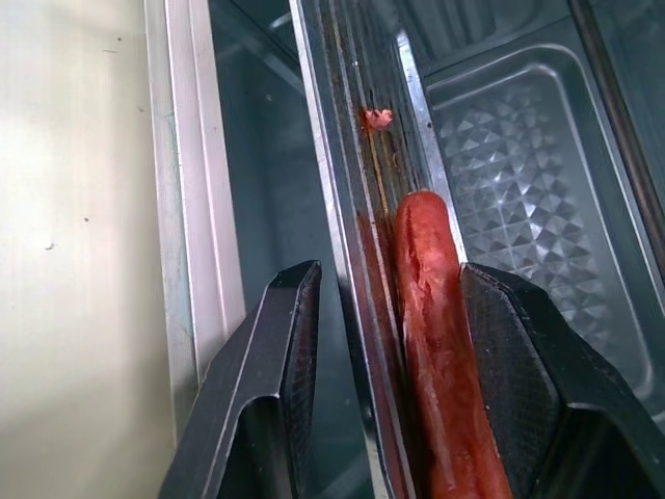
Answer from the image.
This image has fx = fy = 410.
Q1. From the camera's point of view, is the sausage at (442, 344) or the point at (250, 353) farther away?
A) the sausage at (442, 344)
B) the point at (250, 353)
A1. A)

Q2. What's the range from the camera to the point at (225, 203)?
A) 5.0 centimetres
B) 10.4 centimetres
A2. B)

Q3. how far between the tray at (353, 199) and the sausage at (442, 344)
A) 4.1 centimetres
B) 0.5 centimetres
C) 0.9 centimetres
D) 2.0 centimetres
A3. A)

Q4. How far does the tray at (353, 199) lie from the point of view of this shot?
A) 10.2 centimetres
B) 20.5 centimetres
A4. A)

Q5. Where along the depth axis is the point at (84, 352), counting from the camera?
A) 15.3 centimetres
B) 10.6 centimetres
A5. B)

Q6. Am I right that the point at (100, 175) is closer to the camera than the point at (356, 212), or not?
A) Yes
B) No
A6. B)

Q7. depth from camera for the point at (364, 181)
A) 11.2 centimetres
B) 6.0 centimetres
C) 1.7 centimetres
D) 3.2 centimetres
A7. A)

